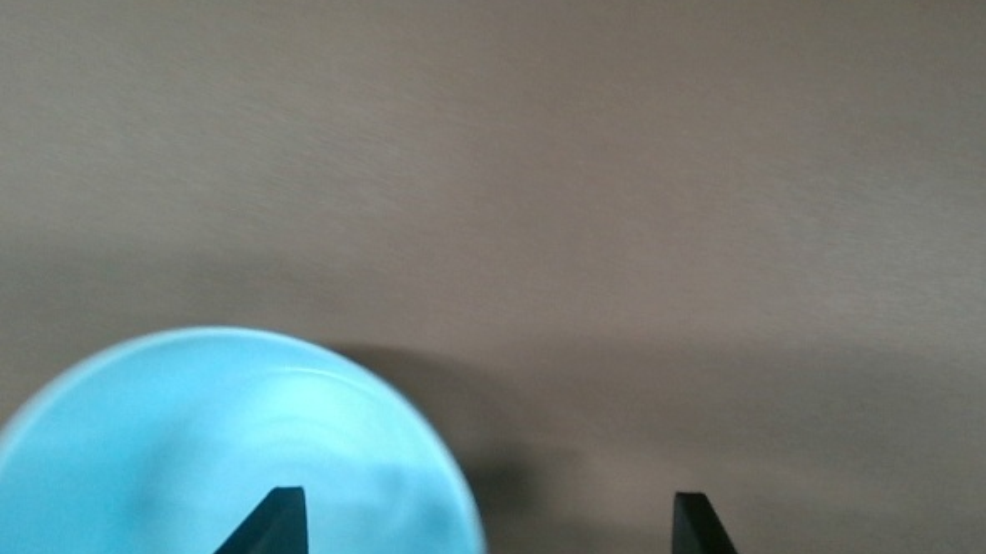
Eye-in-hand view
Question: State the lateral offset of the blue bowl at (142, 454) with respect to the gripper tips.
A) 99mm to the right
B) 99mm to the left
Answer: B

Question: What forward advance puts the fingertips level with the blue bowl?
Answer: 15mm

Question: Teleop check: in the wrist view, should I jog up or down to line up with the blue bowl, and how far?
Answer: 8mm up

